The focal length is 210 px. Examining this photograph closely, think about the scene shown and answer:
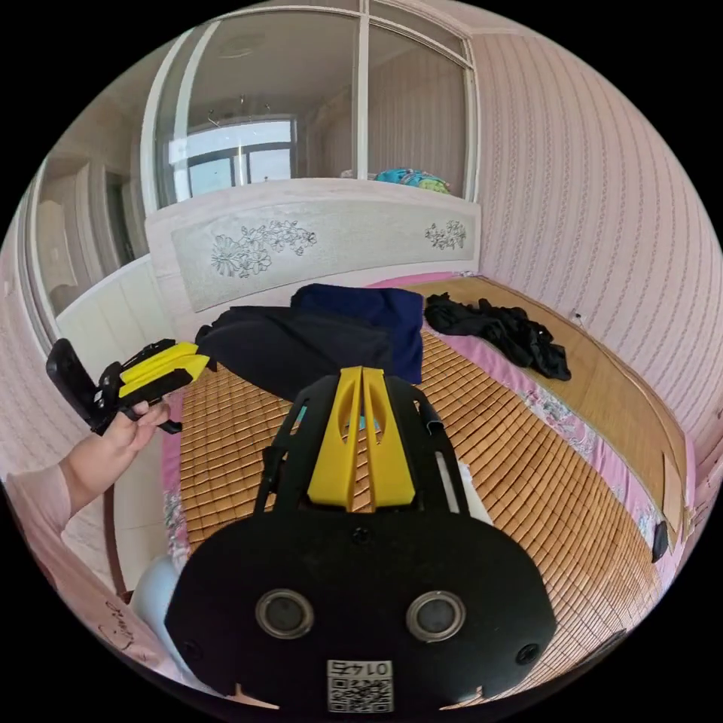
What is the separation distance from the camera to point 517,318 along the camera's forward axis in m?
0.584

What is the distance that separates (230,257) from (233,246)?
3.4cm

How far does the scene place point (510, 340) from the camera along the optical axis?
51.3 centimetres

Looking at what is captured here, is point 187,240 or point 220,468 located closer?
point 220,468

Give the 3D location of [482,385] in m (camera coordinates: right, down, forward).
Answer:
(0.276, 0.038, 0.433)

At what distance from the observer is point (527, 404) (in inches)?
15.40

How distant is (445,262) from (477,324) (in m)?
0.620

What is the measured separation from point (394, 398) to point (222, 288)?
2.317ft

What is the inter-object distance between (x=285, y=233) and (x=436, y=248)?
74.5 centimetres

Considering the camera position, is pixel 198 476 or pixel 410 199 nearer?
pixel 198 476

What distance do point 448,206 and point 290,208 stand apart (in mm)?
800

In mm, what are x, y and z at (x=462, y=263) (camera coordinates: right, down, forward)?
(614, -624, 1095)

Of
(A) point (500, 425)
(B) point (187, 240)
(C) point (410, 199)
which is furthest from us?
(C) point (410, 199)

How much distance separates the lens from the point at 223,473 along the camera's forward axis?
27.9 centimetres

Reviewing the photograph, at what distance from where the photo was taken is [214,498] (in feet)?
0.802

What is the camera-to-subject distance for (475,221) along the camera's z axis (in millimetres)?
982

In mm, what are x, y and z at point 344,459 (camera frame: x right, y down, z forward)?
(-5, 31, 69)

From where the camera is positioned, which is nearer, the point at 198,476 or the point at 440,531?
the point at 440,531

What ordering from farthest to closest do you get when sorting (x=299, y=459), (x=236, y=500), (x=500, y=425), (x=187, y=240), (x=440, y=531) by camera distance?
(x=187, y=240) > (x=500, y=425) > (x=236, y=500) > (x=299, y=459) > (x=440, y=531)

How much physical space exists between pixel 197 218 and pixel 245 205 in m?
0.151

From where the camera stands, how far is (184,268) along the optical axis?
461 millimetres

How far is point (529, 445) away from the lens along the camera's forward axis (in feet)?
1.043

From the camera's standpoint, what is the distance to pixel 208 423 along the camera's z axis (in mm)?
351
